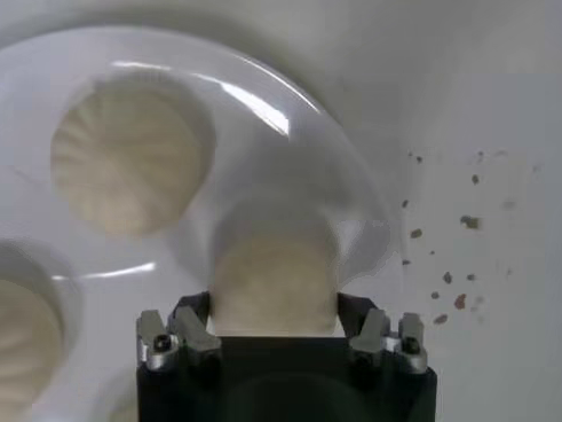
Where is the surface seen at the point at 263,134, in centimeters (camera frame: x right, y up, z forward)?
(-1.1, 4.5, 22.4)

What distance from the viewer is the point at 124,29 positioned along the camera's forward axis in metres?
0.193

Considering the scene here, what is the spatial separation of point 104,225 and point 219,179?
0.071 meters

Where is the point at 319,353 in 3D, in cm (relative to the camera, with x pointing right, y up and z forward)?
(1.6, -5.9, 15.5)

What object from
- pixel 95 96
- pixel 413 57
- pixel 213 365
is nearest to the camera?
pixel 213 365

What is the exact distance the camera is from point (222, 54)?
0.664ft

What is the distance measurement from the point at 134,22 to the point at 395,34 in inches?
6.46

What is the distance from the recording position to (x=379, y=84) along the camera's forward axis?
248 mm

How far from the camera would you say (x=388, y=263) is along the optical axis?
0.242 meters

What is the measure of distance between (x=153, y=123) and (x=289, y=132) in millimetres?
78

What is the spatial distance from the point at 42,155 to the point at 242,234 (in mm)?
124

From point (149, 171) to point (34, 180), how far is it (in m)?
0.079

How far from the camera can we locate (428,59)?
0.253m

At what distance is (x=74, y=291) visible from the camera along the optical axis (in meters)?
0.218

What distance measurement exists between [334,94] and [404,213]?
0.092 meters

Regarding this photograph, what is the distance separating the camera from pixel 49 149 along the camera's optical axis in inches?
8.07

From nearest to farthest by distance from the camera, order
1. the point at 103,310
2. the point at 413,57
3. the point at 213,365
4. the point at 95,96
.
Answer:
the point at 213,365, the point at 95,96, the point at 103,310, the point at 413,57

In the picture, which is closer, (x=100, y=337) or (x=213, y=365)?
(x=213, y=365)

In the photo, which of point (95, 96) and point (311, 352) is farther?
point (95, 96)

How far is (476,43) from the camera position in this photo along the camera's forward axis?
0.848ft

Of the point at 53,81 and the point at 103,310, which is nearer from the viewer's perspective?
the point at 53,81

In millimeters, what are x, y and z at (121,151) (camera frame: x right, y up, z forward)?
(-79, 29, 180)

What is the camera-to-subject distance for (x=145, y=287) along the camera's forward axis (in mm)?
226
